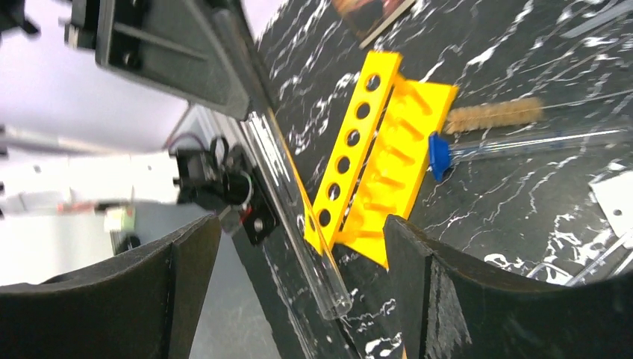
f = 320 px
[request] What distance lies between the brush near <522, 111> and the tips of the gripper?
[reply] 29 cm.
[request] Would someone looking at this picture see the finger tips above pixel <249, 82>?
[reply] No.
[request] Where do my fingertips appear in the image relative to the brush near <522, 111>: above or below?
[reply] Below.
